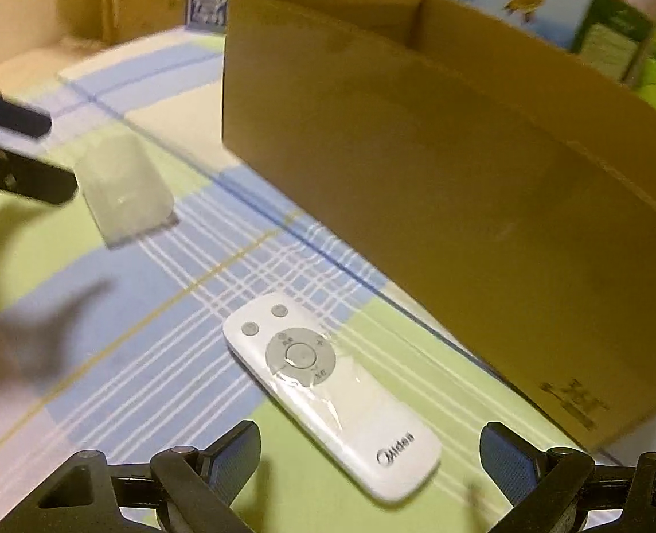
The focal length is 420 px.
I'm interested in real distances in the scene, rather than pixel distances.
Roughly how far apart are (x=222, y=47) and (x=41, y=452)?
49.2 centimetres

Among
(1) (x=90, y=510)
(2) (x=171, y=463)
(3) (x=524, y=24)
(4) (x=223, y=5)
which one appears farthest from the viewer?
(4) (x=223, y=5)

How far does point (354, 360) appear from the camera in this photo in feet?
0.617

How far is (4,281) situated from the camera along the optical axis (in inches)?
8.01

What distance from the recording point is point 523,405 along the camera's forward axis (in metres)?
0.199

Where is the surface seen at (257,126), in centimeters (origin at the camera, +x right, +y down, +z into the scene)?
(-4.8, -9.4, 27.4)

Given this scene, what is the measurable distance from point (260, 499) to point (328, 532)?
3.0cm

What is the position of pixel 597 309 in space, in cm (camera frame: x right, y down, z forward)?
(10.9, 1.5, 14.9)

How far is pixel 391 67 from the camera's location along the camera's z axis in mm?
175

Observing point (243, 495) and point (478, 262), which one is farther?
point (478, 262)

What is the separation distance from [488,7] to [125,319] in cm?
43.3

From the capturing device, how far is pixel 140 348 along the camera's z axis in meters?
0.192

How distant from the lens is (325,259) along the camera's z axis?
25.2cm

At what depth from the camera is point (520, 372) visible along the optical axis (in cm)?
19.7

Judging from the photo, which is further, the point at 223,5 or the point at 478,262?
the point at 223,5

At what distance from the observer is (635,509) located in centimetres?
5.1

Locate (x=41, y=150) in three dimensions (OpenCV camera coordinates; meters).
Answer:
(-0.247, -0.108, 0.301)

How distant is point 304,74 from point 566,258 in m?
0.162

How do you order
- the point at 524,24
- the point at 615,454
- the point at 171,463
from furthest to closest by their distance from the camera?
the point at 524,24 → the point at 615,454 → the point at 171,463

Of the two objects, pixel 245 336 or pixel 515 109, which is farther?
pixel 245 336

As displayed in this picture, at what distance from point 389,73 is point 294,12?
0.071 metres

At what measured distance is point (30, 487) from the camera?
0.132 meters

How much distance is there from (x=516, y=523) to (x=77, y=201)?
11.91 inches
